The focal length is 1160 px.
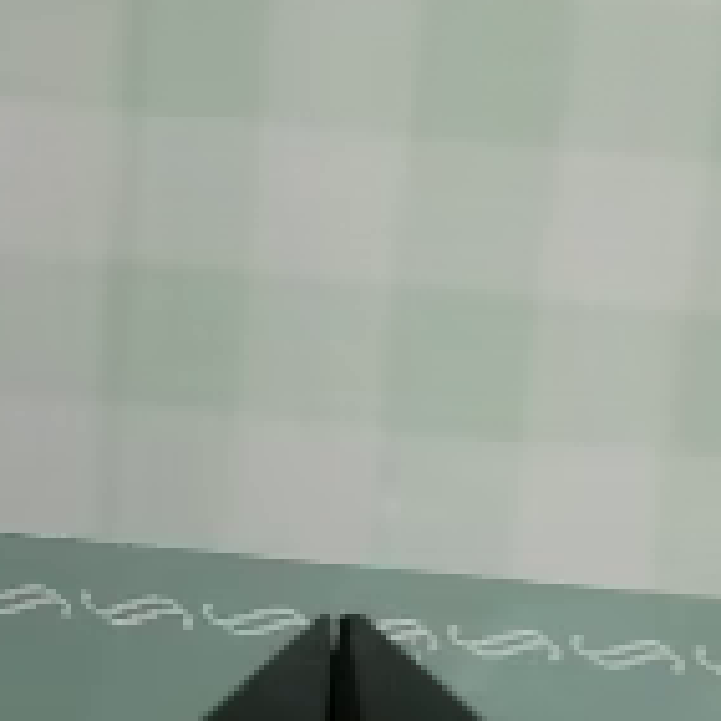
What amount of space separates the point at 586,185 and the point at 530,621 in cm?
12.7

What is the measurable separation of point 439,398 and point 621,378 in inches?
2.06

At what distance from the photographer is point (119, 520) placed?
0.336 m

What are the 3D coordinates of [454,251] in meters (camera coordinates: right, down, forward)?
(0.026, -0.030, 0.329)

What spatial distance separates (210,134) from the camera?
1.060ft

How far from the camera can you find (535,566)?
13.42 inches

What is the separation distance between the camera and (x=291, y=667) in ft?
0.545

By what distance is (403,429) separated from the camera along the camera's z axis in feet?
1.098

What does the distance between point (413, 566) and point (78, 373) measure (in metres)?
0.112

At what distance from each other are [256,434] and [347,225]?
0.065 m

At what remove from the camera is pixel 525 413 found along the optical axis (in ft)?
1.100

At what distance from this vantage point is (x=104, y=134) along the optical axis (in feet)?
1.058

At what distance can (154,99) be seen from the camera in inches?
12.66

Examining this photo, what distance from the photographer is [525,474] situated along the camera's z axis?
33.8cm

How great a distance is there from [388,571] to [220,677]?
60mm

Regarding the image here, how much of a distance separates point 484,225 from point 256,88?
0.241 ft

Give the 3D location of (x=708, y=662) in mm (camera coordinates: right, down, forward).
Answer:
(103, 90, 345)

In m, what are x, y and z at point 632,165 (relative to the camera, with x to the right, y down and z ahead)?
(0.075, -0.054, 0.328)
